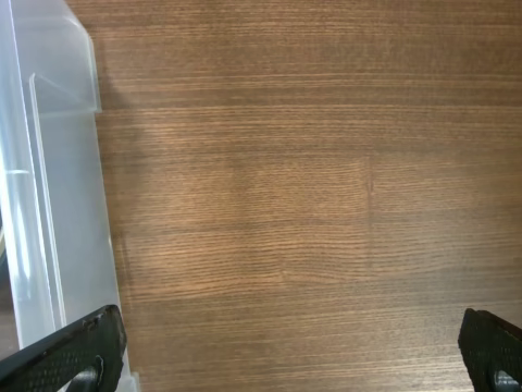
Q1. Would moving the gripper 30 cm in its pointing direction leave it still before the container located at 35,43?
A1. no

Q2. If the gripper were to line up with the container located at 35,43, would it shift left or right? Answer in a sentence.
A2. For alignment with the container located at 35,43, the direction of travel is left.

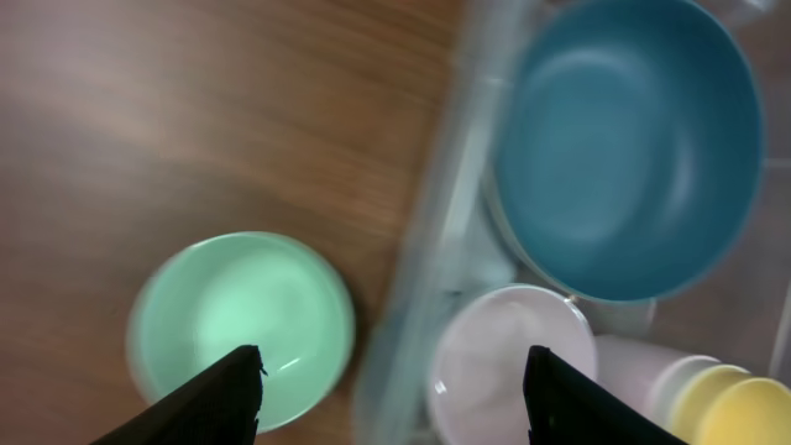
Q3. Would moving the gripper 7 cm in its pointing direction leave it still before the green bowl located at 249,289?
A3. yes

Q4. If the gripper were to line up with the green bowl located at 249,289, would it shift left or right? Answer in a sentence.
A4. For alignment with the green bowl located at 249,289, the direction of travel is left.

